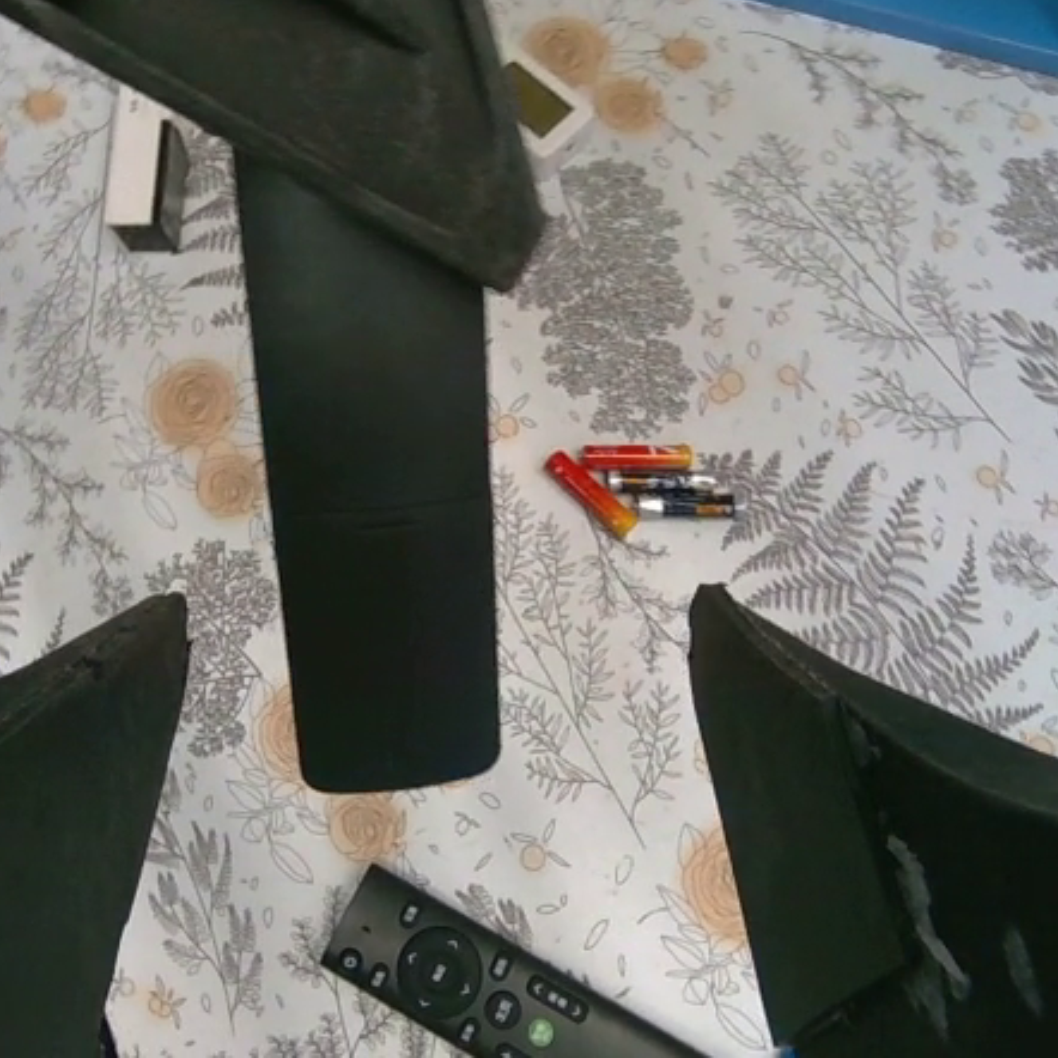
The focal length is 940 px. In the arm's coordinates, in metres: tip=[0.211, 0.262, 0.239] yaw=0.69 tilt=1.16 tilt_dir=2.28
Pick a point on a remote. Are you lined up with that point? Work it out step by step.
Remote: pixel (405, 949)
Spot straight below the gripper: (441, 626)
Offset right in the picture: about -0.023 m
Offset up in the picture: about -0.084 m
Picture right, in the arm's axes = (cos(yaw), sin(yaw)) = (cos(0.69), sin(0.69)) = (0.771, 0.637)
Picture up, in the arm's axes = (-sin(yaw), cos(yaw)) = (-0.637, 0.771)
Move = offset right * picture right + offset up * picture up = -0.023 * (0.771, 0.637) + (-0.084) * (-0.637, 0.771) = (0.036, -0.079) m
Target = tip + move = (0.211, 0.262) + (0.036, -0.079) = (0.247, 0.183) m
Length of the move = sqrt(0.036^2 + (-0.079)^2) = 0.087 m
Lined up (within 0.02 m)? 0.087 >= 0.02, so no
